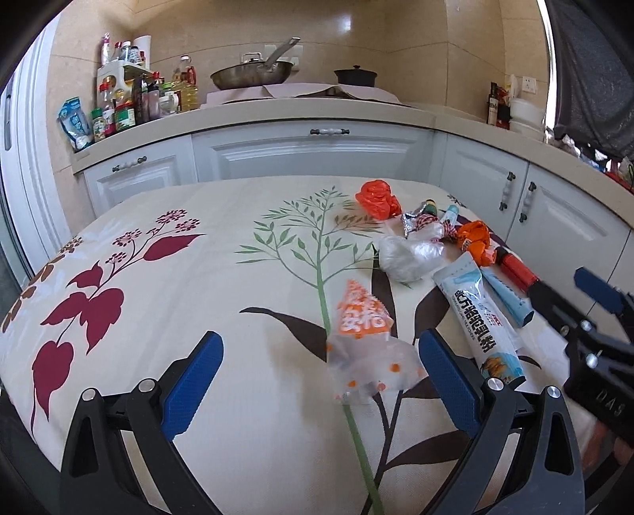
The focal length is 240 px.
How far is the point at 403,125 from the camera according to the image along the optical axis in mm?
676

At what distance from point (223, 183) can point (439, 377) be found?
0.505m

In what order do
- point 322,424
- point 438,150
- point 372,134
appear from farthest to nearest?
point 438,150 → point 372,134 → point 322,424

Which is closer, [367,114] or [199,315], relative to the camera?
[199,315]

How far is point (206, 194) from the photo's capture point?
1.344 ft

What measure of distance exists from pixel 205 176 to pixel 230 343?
60.8cm

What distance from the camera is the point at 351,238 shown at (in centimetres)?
27.0

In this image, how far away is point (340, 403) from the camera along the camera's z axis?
123 millimetres

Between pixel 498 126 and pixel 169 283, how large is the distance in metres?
1.233

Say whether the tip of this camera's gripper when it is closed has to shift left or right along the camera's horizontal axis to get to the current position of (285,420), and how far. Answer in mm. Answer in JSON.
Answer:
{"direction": "left", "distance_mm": 19}

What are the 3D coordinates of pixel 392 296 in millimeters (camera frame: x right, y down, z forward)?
(60, 25, 196)

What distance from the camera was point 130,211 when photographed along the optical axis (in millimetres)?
373

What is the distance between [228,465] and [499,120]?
1280 millimetres

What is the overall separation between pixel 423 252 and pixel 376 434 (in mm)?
149

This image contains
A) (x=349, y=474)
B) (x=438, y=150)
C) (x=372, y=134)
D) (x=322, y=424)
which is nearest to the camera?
(x=349, y=474)

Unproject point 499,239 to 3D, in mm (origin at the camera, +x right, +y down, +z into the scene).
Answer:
(262, -39, 284)

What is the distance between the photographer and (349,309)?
5.34 inches

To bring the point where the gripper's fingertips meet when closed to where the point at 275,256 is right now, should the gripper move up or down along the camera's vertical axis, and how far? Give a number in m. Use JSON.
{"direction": "up", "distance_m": 0.044}

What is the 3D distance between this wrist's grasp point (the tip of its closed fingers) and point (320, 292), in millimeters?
70

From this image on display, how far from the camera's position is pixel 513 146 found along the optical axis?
428 millimetres

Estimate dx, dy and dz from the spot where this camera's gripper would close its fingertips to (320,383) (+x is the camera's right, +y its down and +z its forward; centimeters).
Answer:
(0.0, 3.6, 0.3)

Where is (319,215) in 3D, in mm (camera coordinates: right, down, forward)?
(-1, -67, 320)

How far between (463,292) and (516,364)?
7.7 cm

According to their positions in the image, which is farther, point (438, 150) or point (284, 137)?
point (438, 150)

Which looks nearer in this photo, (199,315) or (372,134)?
(199,315)

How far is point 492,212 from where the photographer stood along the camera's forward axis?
1.917ft

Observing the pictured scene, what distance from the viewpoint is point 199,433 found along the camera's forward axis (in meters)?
0.099
